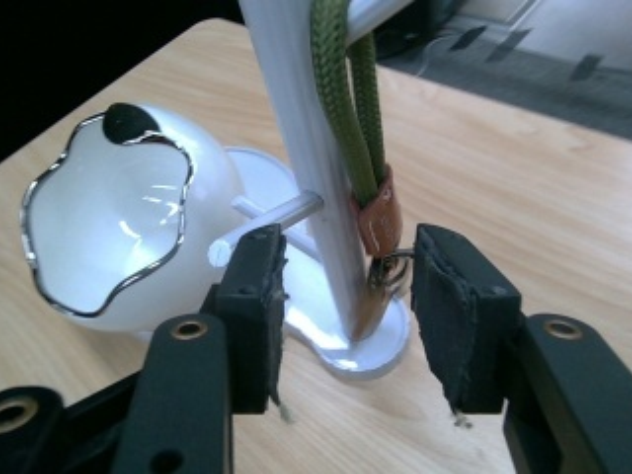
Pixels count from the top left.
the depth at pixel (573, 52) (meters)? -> Around 1.367 m.
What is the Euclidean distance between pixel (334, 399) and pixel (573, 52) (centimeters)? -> About 154.9 cm, straight-line.
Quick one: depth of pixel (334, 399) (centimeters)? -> Close to 24.2 cm.
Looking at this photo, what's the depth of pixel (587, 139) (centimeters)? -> Close to 31.6 cm.
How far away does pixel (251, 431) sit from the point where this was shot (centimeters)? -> Roughly 24.0 cm from the viewpoint.
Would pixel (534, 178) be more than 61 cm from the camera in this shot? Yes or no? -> no
